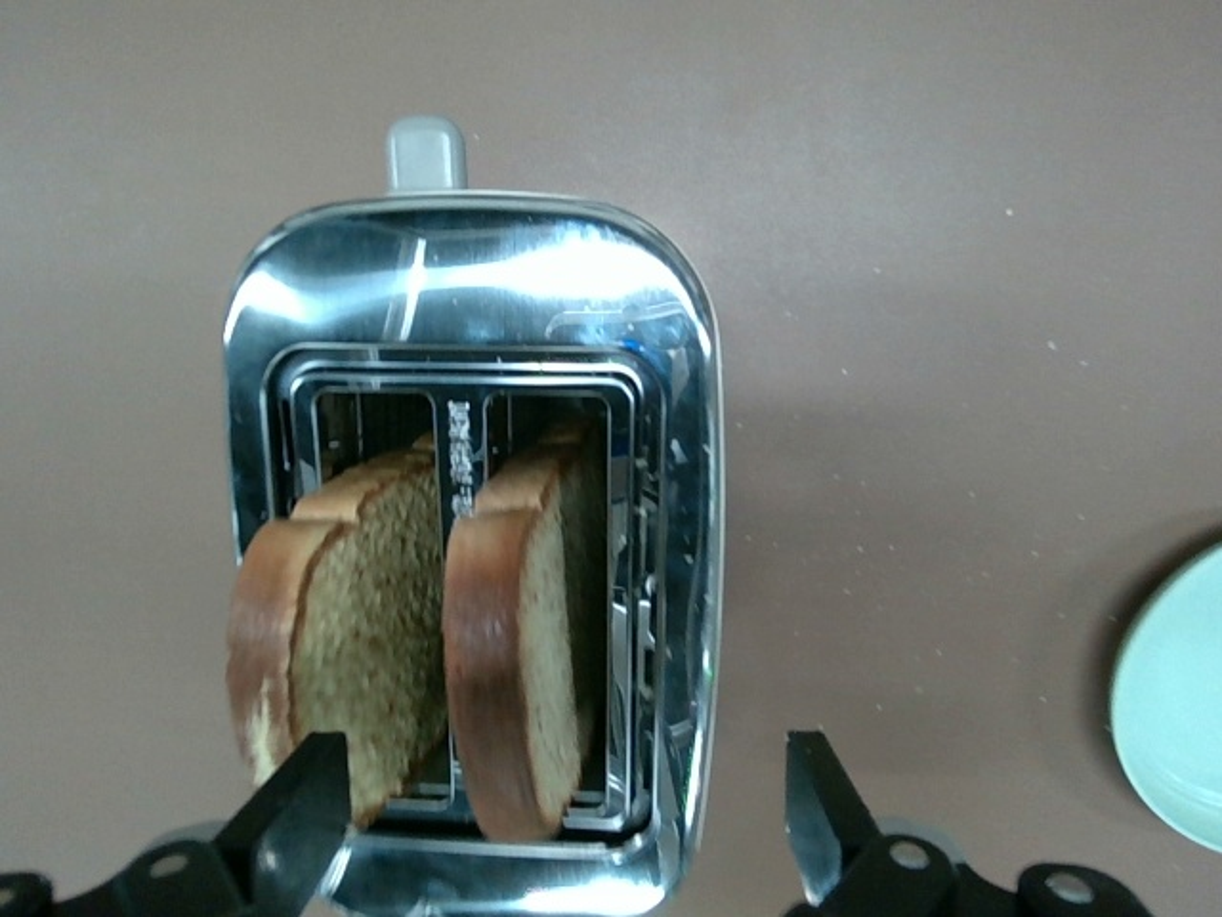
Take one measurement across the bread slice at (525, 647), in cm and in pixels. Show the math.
True size ≈ 11.1 cm
Edge pixels: (525, 453), (525, 839)
Size in pixels = 839 - 453 = 386 px
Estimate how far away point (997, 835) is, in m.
0.437
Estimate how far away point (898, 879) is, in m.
0.099
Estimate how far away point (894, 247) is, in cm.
37.2
